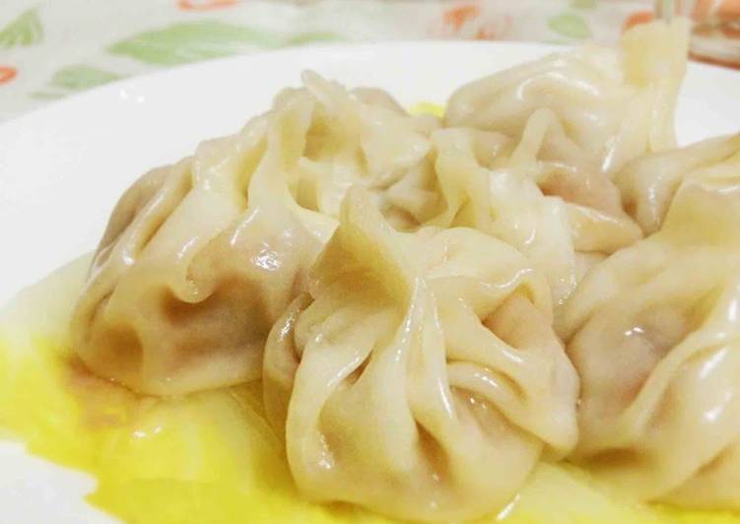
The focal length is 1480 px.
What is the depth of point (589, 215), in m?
0.224
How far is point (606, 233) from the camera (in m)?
0.224
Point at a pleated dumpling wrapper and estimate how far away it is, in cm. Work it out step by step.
Pixel: (235, 235)
Endpoints: (93, 368), (388, 97)
Apparent size = sqrt((388 - 93)^2 + (368 - 97)^2) = 401 px
Real size: about 6.0 cm
Distance from the camera = focal length * real size / apparent size = 1480 * 6.0 / 401 = 22.1 cm
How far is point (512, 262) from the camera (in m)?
0.210
